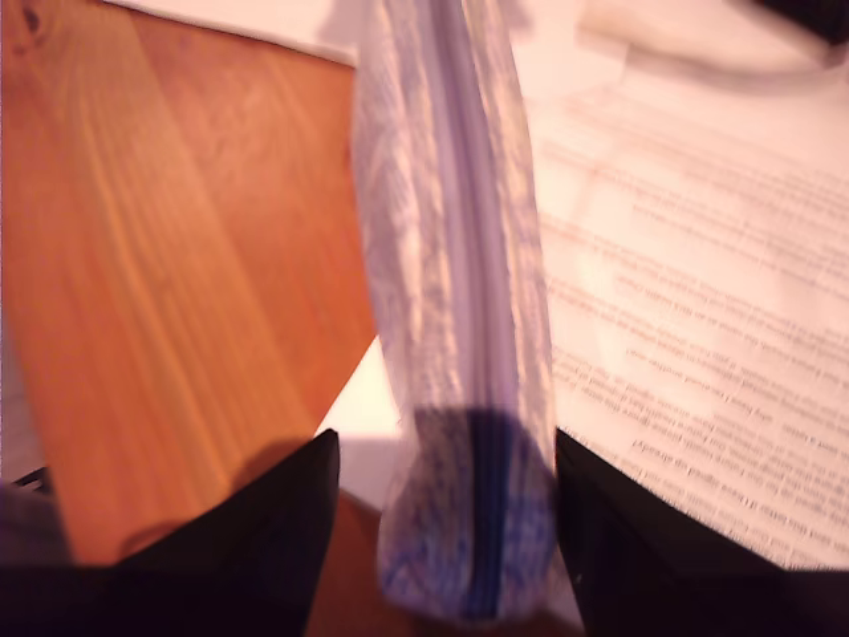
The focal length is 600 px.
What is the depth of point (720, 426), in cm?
20.9
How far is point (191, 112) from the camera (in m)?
0.27
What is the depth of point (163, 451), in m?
0.21
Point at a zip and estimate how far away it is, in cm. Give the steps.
Location: (472, 224)
Edges: (453, 310), (509, 306)
Size in the image = √((509 - 453)² + (310 - 306)²) = 56 px
Physical size ≈ 1.1 cm
Depth = focal length · physical size / size in the image = 600 · 1.1 / 56 = 11.8 cm
